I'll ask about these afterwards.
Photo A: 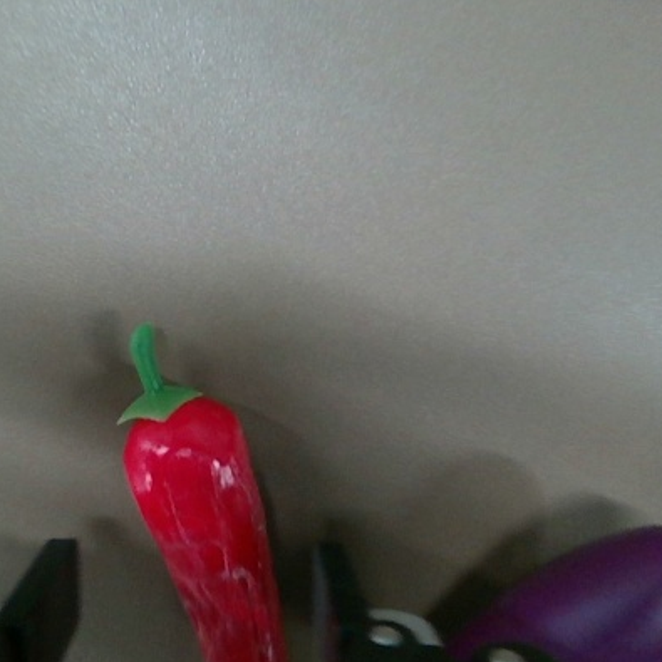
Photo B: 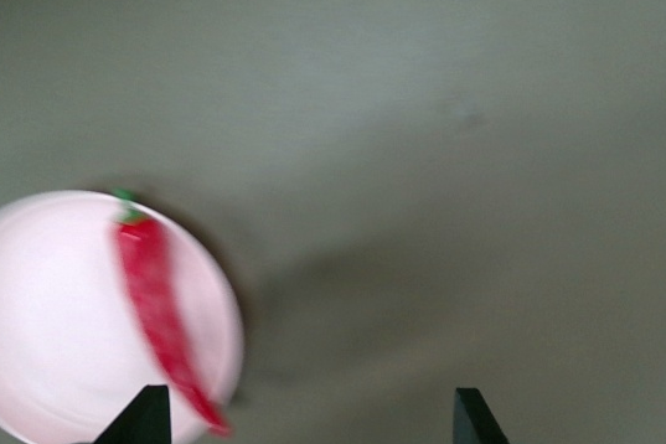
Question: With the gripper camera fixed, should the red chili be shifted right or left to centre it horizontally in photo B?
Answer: right

